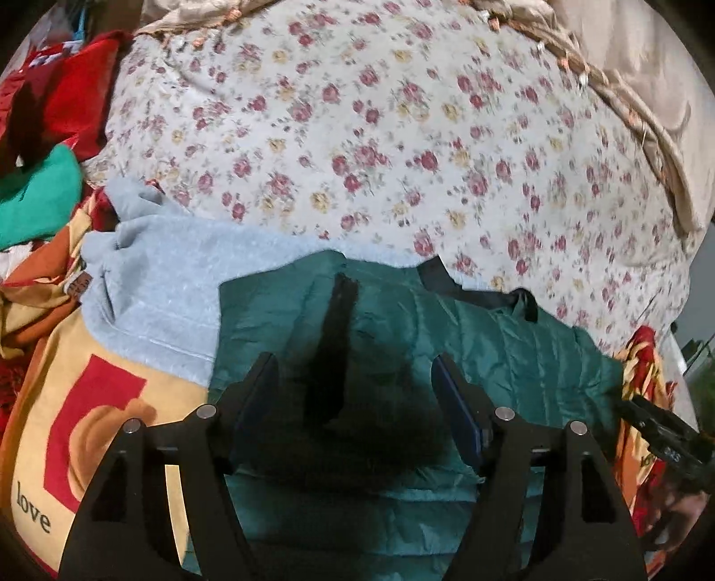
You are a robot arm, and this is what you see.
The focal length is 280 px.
The camera depth at the pale grey fleece garment @ (152,286) is 25 centimetres.
Looking through the camera, pixel (268,153) is about 32 centimetres away.
The distance between the camera and the dark green quilted puffer jacket @ (469,357) comes out to 20 centimetres.
Measured from the camera, pixel (255,162) is 32 centimetres away.
The pale grey fleece garment @ (152,286) and the dark green quilted puffer jacket @ (469,357) sit about 33 centimetres from each other.
The distance from the camera to pixel (529,302) exceeds that to pixel (391,315) by 10 centimetres.
When pixel (531,263) and pixel (402,419) are compared by distance to the camera, the closer is pixel (402,419).
The camera depth at pixel (314,187) is 33 centimetres.
